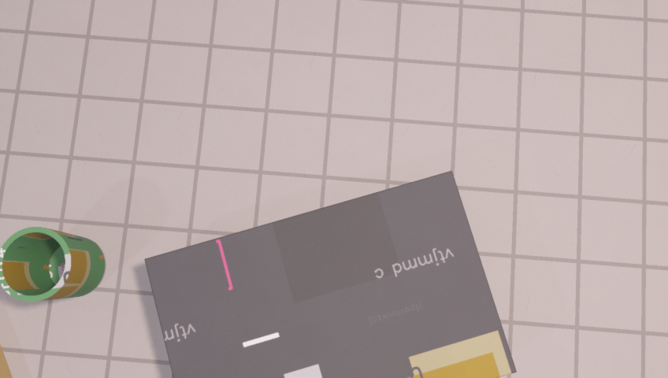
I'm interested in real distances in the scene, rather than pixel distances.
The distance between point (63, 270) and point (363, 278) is 228 millimeters.
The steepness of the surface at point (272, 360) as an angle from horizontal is 0 deg.
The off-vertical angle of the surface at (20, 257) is 1 deg.
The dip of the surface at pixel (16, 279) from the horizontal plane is 89 deg.
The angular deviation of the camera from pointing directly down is 8 deg.
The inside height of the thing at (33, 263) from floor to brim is 65 millimeters.
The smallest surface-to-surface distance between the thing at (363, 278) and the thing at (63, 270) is 44 millimeters.
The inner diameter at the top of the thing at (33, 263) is 41 millimeters.
